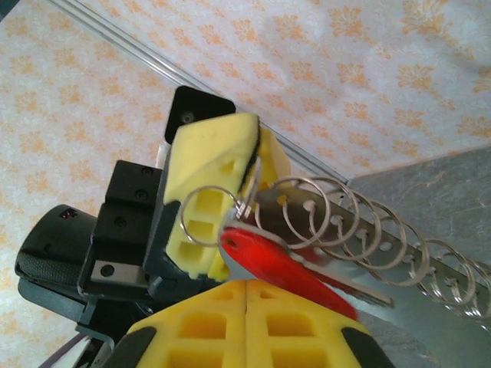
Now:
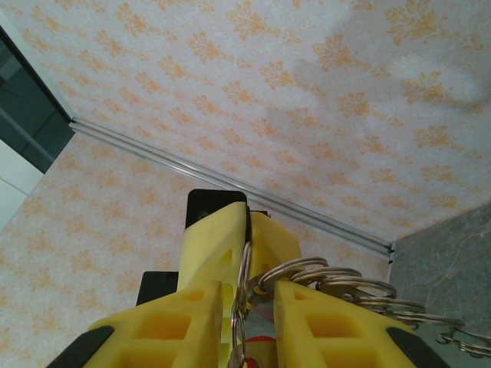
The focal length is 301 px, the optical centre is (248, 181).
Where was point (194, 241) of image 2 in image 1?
moved
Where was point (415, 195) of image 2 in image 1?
[382, 136]
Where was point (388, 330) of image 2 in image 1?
on the gripper
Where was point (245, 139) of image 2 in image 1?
[224, 41]
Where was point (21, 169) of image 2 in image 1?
out of view
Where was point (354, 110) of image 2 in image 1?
[346, 28]
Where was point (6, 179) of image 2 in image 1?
out of view
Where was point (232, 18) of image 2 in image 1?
out of view
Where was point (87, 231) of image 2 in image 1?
[39, 112]
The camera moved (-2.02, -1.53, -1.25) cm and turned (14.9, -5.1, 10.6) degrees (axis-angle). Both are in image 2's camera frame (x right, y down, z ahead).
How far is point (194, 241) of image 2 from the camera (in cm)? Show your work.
In image 1: it moved, so can't triangulate
Estimated depth ≈ 11.7 cm
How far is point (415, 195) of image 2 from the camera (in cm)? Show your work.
In image 1: (382, 136)
Lens distortion: small
Corrected for the turn = (382, 136) rotated by (-14.9, 5.1, -10.6) degrees = (409, 187)
Disparity in y = 187 - 195 = -8 px, too small to triangulate
Estimated depth ≈ 58.2 cm
